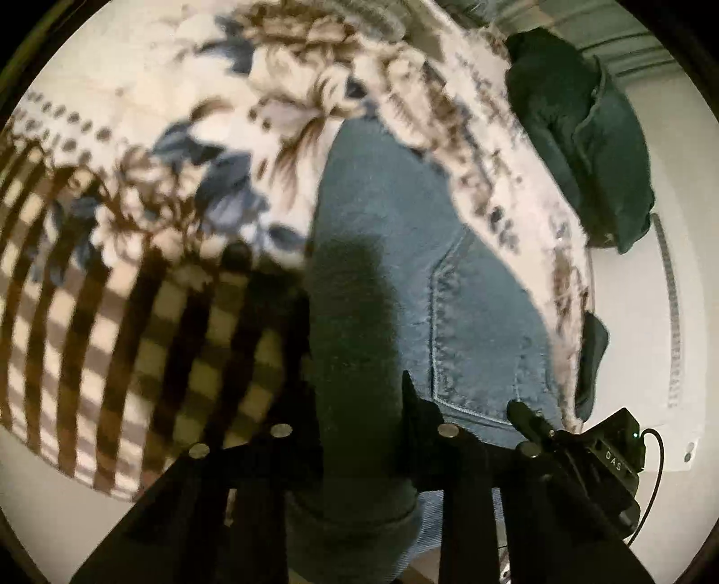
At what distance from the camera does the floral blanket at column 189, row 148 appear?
117 mm
